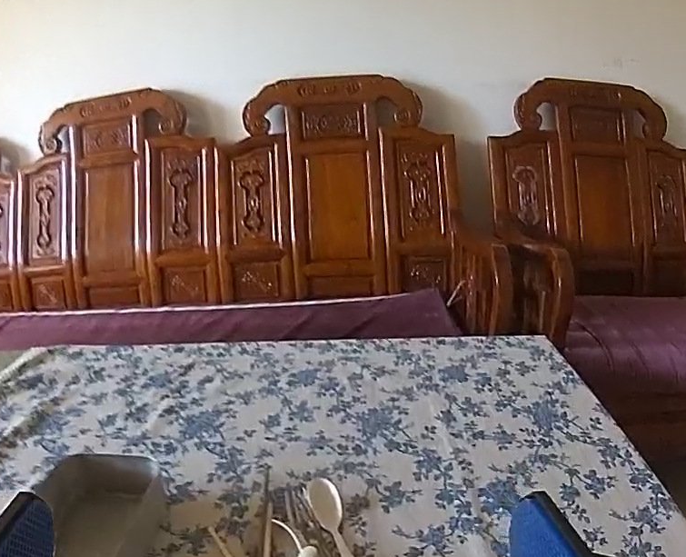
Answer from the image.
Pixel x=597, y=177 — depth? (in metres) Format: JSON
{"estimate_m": 1.58}
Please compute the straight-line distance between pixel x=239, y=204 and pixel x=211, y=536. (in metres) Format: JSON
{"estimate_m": 1.26}
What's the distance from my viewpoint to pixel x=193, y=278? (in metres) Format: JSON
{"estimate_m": 1.65}
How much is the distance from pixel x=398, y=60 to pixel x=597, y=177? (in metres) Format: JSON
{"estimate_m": 0.70}
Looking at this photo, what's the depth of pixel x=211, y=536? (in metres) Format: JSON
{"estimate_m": 0.49}
